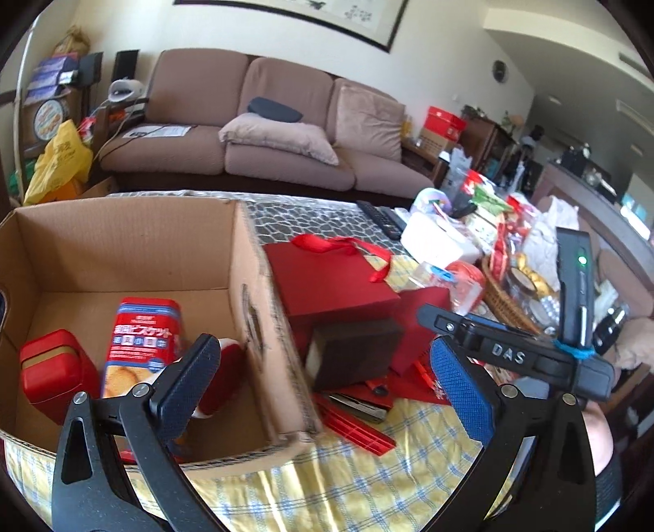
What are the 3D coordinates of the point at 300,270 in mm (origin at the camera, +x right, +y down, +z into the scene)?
(-26, 7, 273)

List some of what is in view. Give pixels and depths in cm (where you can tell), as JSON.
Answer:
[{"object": "red biscuit tin", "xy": [141, 344], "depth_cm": 16.7}, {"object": "small red box", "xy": [49, 368]}, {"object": "open cardboard box", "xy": [123, 254], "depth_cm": 24.3}]

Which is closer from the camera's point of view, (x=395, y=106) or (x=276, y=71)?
(x=276, y=71)

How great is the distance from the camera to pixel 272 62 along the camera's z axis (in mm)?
1219

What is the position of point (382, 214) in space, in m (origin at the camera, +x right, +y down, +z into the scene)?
(0.170, -0.145, 0.720)

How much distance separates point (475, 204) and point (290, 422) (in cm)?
85.7

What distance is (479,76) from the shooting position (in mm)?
1838

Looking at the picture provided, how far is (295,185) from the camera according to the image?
1132 mm

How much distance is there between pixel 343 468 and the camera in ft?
0.654

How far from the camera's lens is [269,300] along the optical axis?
16.8 cm

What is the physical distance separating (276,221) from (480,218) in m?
0.668

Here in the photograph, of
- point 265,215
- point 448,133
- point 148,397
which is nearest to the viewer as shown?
point 148,397

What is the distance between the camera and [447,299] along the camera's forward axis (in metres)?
0.312

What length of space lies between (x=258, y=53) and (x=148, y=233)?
171.7cm

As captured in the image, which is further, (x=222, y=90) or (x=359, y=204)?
(x=222, y=90)

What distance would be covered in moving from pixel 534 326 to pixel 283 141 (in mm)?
1082

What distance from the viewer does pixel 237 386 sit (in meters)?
0.239

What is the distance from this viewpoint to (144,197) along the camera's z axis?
0.726 feet
